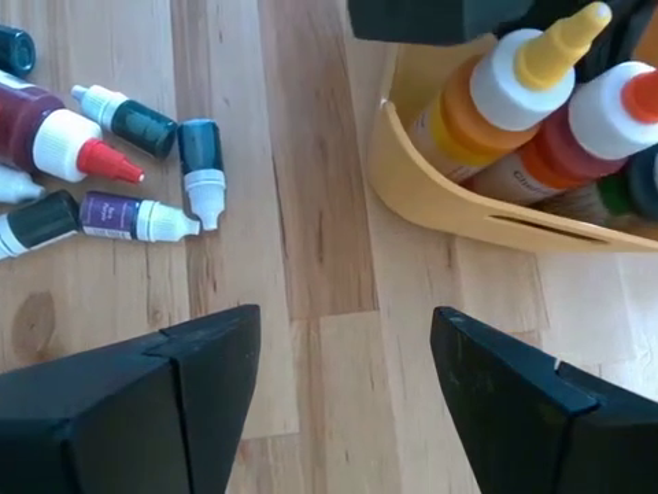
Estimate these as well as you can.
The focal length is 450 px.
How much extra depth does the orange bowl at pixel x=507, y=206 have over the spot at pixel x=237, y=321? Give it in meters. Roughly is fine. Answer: Approx. 0.06 m.
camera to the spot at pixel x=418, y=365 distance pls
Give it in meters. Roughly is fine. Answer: Approx. 0.21 m.
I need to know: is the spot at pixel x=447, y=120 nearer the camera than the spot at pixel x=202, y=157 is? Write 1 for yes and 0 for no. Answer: 1
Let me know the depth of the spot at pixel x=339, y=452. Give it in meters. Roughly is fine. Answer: Approx. 0.20 m.
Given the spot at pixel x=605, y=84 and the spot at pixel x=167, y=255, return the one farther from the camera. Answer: The spot at pixel x=167, y=255.
